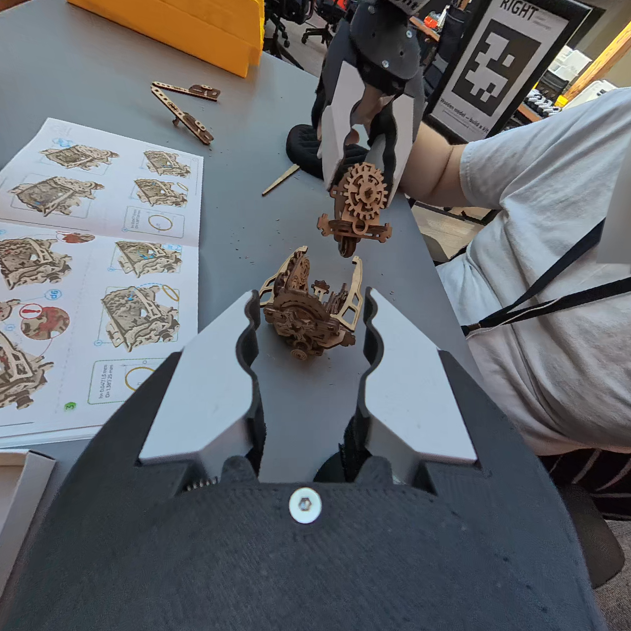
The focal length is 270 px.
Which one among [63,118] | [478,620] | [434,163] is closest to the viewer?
[478,620]

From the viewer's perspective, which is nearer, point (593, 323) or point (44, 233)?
point (44, 233)

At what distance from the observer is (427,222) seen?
2.14 metres

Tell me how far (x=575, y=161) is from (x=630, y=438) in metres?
0.32

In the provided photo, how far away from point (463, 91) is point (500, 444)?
1055 millimetres

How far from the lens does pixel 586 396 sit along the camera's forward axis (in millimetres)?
297

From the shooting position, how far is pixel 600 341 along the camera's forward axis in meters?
0.29

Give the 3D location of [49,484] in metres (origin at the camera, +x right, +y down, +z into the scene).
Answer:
(-0.132, 0.084, 0.135)

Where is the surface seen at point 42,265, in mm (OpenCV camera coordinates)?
(-179, -33, 178)

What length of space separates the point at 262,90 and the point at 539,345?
602mm

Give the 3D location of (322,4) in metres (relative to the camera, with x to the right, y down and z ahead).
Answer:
(0.094, -3.976, 3.470)

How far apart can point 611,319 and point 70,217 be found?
50.9cm

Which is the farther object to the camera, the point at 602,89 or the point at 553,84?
the point at 553,84

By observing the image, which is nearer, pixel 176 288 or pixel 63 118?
pixel 176 288

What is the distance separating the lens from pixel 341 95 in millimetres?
228

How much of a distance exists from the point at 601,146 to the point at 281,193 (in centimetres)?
37.8

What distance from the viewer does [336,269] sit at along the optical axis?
305mm

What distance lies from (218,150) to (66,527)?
39.3 centimetres

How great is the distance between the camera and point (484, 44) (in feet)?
2.32

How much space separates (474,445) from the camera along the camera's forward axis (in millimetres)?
64

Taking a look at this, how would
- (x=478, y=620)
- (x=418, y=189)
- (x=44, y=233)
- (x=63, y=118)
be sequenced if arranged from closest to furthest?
(x=478, y=620), (x=44, y=233), (x=63, y=118), (x=418, y=189)

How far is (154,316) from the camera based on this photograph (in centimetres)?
19.0

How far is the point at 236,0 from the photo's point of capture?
0.41 metres
